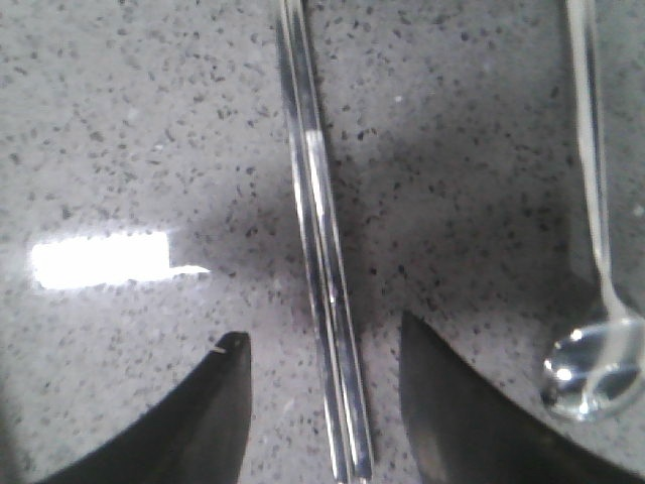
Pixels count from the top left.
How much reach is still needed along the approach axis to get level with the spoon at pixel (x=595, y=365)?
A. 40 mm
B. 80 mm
A.
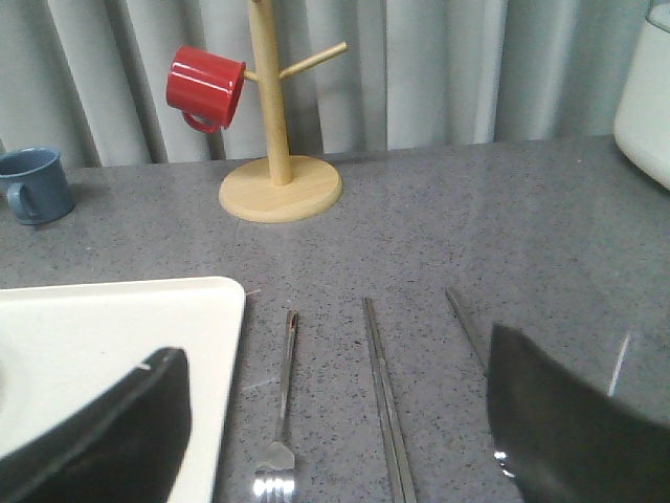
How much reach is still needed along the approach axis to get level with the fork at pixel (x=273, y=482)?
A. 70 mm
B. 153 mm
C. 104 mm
B.
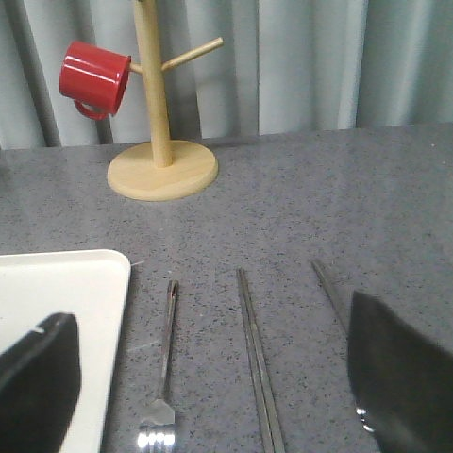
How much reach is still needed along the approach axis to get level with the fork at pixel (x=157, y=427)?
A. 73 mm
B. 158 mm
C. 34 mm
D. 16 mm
B.
